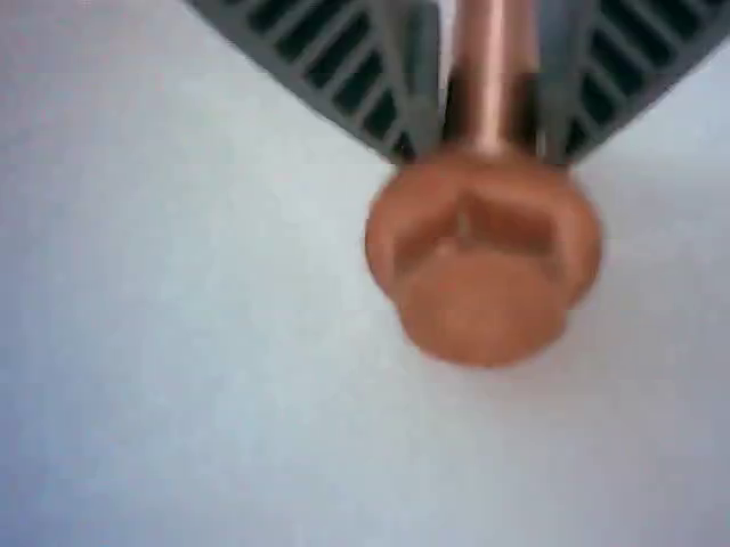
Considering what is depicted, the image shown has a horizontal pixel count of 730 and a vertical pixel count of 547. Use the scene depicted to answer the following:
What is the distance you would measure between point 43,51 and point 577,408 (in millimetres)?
177

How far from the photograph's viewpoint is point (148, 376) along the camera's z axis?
15.1 centimetres

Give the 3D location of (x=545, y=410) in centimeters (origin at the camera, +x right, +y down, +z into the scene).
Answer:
(6.5, 4.9, 17.6)

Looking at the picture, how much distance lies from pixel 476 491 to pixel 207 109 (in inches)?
7.48

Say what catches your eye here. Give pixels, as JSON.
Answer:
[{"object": "copper bolt", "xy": [483, 260]}]

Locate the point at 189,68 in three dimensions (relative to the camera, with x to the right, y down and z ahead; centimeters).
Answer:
(-2.8, -3.4, 9.0)

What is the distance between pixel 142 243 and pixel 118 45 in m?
0.042

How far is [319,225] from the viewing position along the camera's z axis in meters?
0.113

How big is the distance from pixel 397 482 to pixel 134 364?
119 millimetres

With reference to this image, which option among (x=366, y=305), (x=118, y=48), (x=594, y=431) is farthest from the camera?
(x=594, y=431)

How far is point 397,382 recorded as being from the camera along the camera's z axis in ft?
0.523

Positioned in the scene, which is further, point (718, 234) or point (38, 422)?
point (38, 422)

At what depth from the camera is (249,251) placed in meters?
0.118

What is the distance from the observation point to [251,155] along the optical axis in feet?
0.330

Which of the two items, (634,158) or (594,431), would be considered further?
(594,431)

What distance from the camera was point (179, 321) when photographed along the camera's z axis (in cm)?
13.5

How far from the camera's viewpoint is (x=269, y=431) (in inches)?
7.01

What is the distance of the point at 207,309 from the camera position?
132 mm
